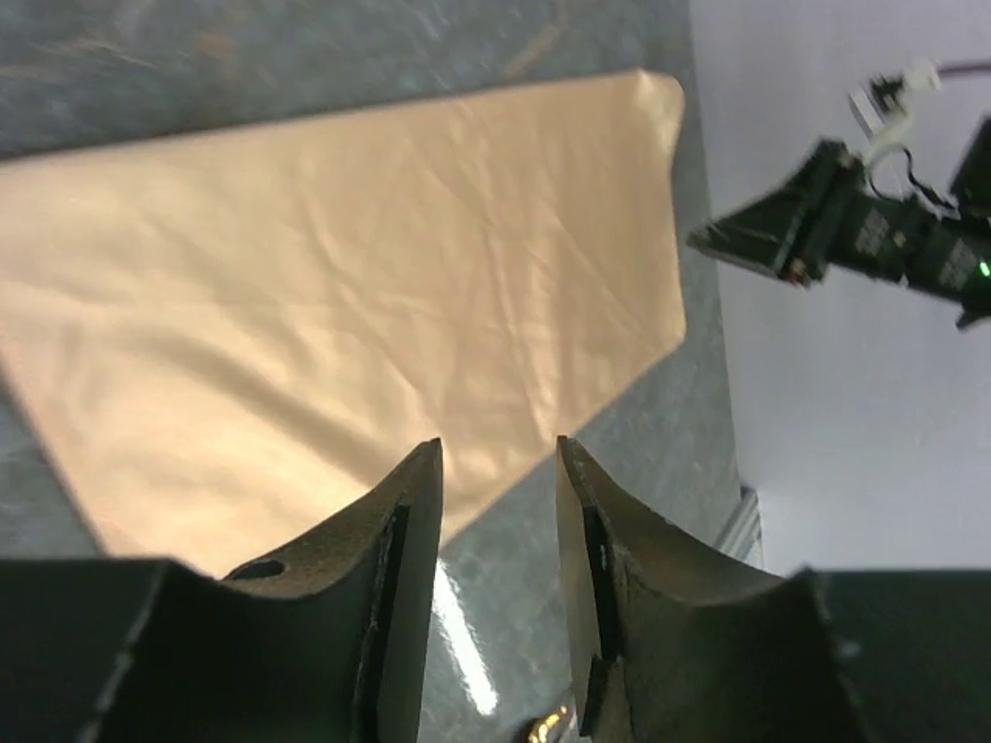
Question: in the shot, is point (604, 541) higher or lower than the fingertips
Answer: Point (604, 541) is lower in the shot.

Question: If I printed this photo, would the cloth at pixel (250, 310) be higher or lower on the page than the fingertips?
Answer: In the photo, the cloth at pixel (250, 310) appears higher than the fingertips.

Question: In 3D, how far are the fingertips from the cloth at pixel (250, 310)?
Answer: 16.7 cm in a straight line.

